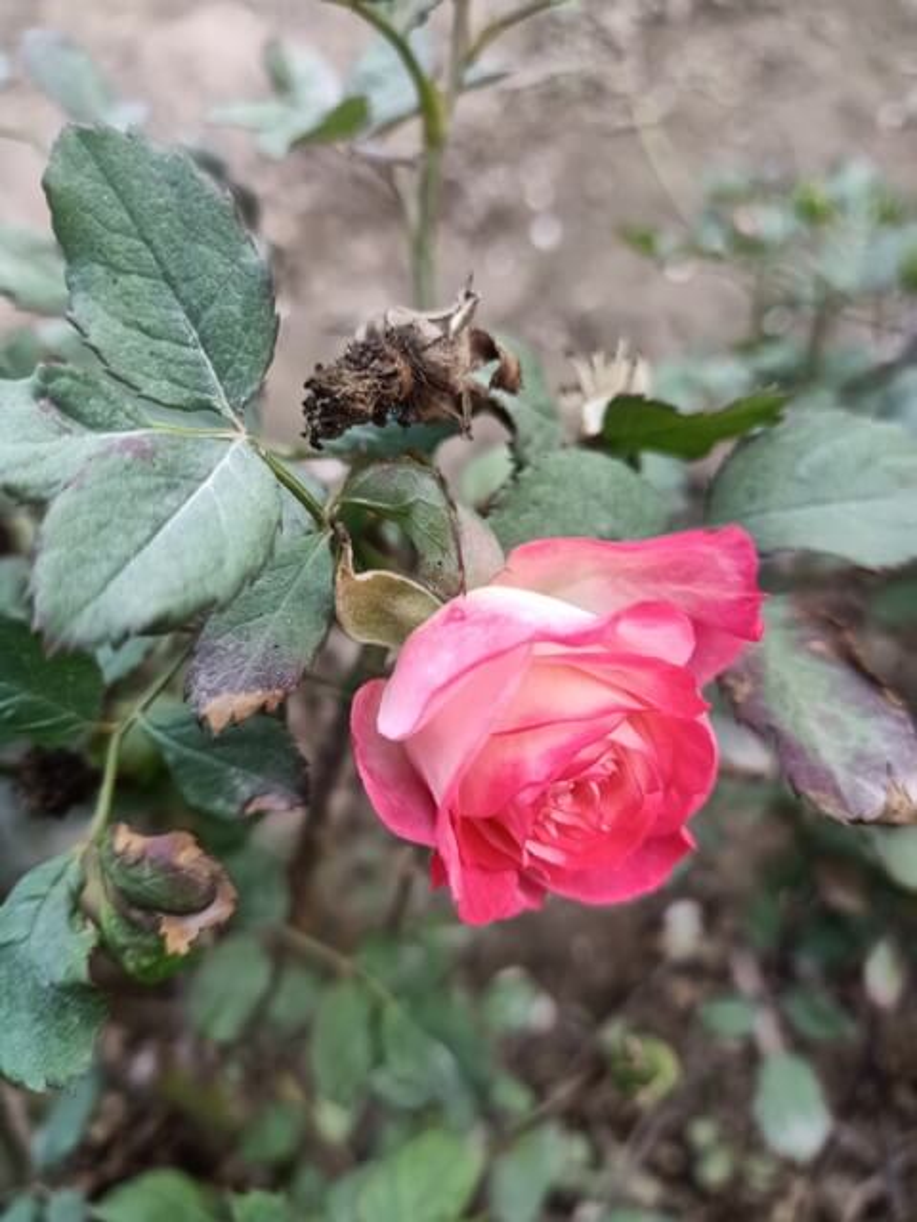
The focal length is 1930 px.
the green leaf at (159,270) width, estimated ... 3.2 centimetres
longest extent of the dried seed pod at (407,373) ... 3.4 centimetres
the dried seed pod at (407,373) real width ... 2.0 centimetres
